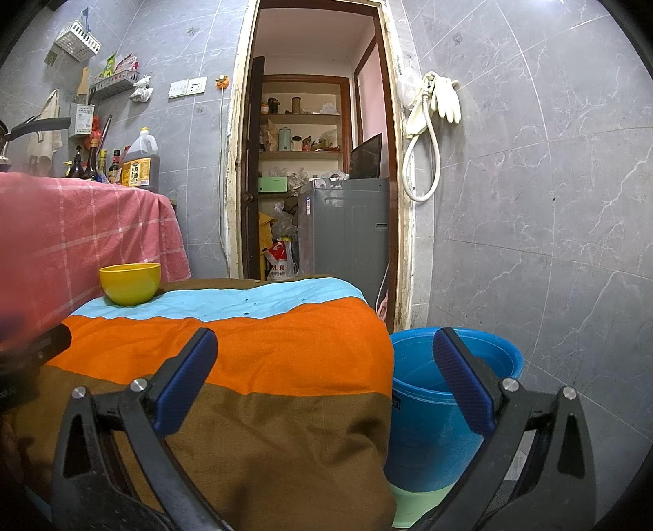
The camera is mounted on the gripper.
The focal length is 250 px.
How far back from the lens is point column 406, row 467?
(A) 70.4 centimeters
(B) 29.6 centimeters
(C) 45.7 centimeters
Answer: B
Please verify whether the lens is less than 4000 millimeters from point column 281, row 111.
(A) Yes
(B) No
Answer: A
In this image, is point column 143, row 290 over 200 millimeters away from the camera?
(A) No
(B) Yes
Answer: B
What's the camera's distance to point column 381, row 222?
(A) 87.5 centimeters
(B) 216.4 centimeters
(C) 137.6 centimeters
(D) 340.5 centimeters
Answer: C
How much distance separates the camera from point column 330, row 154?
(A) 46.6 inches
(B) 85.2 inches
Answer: B
